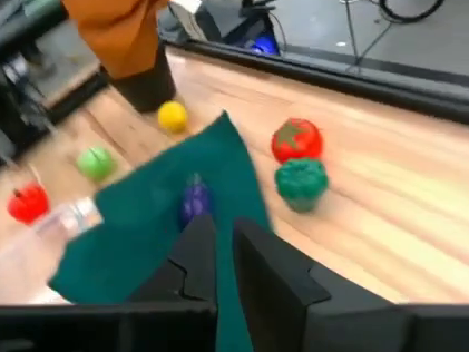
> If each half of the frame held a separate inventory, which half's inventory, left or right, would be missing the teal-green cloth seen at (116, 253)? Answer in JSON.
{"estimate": "right"}
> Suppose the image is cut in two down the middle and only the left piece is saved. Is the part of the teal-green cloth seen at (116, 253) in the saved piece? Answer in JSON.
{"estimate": "yes"}
